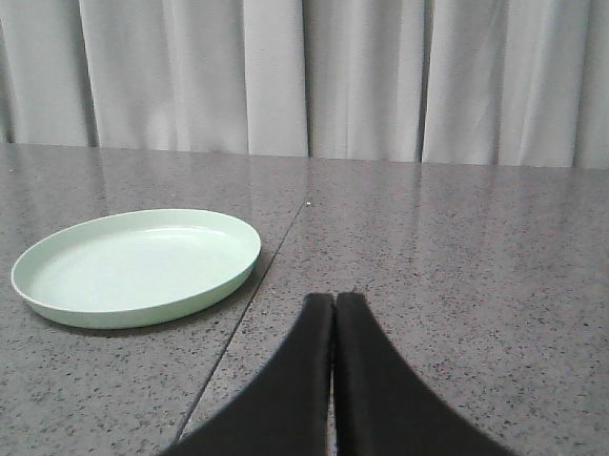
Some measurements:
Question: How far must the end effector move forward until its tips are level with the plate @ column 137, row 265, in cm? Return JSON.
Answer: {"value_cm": 27.6}

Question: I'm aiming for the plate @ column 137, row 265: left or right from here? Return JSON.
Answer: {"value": "left"}

